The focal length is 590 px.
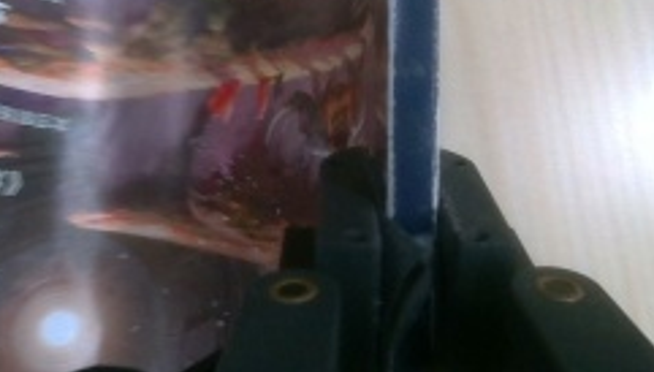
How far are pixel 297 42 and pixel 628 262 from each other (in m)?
0.175

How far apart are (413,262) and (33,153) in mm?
102

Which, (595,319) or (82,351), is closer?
(595,319)

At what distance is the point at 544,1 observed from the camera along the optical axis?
9.17 inches

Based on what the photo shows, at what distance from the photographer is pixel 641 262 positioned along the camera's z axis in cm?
24.2

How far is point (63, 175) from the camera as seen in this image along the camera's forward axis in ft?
0.469

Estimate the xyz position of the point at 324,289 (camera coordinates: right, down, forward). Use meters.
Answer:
(0.000, 0.012, 0.071)

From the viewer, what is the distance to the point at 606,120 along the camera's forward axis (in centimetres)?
24.1

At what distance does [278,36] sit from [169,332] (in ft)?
0.260

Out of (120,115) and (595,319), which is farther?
(120,115)

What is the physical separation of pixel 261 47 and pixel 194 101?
0.024 m

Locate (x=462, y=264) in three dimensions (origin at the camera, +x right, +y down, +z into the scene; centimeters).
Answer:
(1.7, 1.0, 7.5)

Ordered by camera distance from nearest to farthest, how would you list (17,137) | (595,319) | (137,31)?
(595,319), (17,137), (137,31)

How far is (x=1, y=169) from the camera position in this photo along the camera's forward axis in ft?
0.442

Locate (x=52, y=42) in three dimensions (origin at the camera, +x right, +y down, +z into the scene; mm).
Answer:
(-69, -36, 148)

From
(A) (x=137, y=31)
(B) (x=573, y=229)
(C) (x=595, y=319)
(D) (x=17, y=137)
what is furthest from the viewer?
(B) (x=573, y=229)

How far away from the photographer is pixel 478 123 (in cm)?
21.4

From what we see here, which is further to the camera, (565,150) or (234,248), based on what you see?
(565,150)

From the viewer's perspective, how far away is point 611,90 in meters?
0.244

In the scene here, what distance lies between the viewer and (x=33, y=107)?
0.467 ft

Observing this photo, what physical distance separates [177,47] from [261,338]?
0.382 ft

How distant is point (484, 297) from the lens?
0.248 ft

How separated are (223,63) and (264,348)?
0.112 meters
